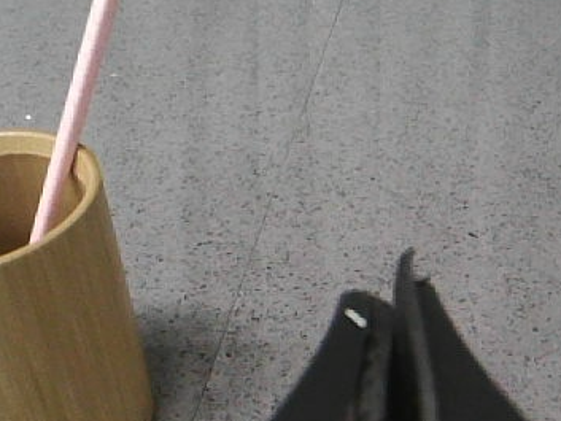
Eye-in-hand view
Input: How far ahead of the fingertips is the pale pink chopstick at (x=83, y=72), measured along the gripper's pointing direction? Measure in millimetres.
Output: 173 millimetres
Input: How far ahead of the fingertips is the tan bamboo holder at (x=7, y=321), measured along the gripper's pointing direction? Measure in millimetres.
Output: 123 millimetres
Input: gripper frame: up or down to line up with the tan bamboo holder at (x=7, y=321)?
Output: down
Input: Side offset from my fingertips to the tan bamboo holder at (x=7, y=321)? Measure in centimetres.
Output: left: 12.5 centimetres
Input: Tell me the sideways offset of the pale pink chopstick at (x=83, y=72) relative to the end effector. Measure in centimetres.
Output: left: 10.9 centimetres
